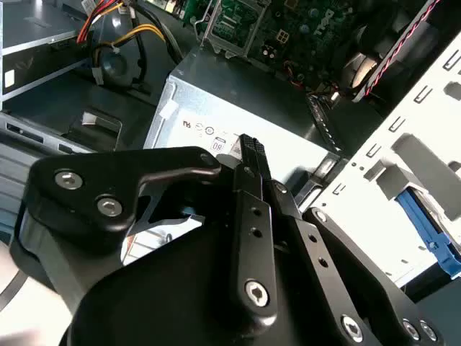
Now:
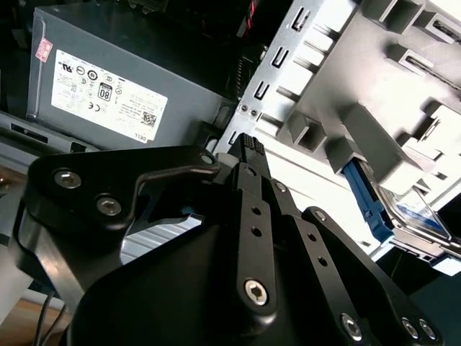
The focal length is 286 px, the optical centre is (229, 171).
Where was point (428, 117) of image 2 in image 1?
out of view
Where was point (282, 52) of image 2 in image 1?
[400, 120]
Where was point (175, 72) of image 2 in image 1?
[287, 129]
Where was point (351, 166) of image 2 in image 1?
[406, 195]
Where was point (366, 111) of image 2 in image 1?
[423, 144]
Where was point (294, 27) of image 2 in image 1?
[415, 100]
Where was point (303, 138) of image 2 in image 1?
hidden
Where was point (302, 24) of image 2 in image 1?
[423, 98]
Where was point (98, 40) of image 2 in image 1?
[222, 101]
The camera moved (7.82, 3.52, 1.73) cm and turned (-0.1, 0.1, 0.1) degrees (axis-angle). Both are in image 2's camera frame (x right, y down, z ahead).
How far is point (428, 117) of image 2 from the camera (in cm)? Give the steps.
In image 1: out of view, so can't triangulate
Depth ~ 34.9 cm
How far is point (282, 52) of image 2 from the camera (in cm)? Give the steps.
In image 1: (400, 120)
Lens distortion: small
Without the rotation = (400, 120) rotated by (0.1, -0.1, -0.1) degrees = (399, 119)
Disparity in x = 399 - 282 = 117 px
Pixels from centre = 399 - 229 = 170 px
Depth = (focal length * move right - pixels from centre * move ahead) / disparity = (286 * 7.82 - 170 * 1.73) / 117 = (2236.52 - 294.1) / 117 = 1942.42 / 117 = 16.6 cm
